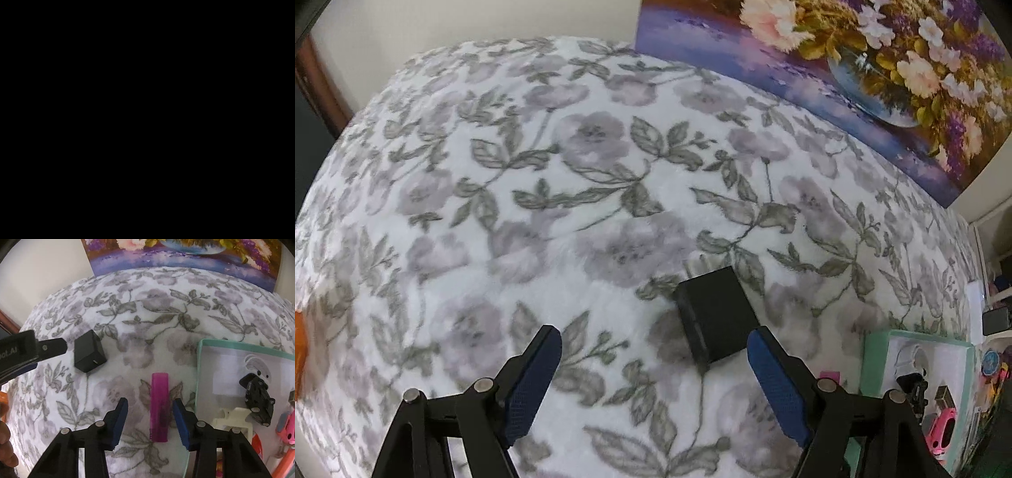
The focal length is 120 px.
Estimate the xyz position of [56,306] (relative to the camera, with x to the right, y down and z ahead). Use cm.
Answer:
(-30.8, -18.5, 30.1)

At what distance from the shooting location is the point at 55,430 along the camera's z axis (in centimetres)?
13.7

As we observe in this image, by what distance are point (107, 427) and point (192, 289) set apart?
10.26 inches

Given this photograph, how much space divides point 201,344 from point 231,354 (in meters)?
0.056

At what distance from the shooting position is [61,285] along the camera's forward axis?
364mm

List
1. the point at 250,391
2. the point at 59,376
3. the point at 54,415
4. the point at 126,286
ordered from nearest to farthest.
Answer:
the point at 250,391
the point at 54,415
the point at 59,376
the point at 126,286

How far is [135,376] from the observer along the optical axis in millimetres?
154

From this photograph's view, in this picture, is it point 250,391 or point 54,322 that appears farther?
point 54,322

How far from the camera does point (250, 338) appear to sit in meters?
0.143

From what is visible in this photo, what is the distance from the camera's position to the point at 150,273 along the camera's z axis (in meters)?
0.256

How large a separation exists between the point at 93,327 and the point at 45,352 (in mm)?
130

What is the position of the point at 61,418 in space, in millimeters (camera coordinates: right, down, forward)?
(-143, 95, 145)

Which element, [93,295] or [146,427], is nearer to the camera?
[146,427]

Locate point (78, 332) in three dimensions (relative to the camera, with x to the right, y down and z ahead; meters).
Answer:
(-0.134, -0.053, 0.206)

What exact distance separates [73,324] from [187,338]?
22.9 centimetres

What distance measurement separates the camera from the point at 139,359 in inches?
6.40

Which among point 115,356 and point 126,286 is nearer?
point 115,356

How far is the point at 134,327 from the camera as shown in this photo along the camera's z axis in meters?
0.184

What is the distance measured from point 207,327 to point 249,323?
9.6 centimetres

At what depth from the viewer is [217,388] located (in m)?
0.127

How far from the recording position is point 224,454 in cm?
4.7

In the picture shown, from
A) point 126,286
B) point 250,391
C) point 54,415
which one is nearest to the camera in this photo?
point 250,391

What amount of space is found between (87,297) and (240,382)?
1.200 feet
